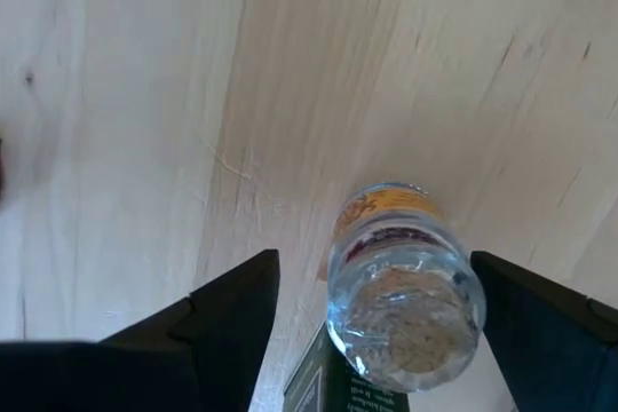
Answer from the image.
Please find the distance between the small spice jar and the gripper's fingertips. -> Measured at the fingertips, my distance to the small spice jar is 1.2 inches.
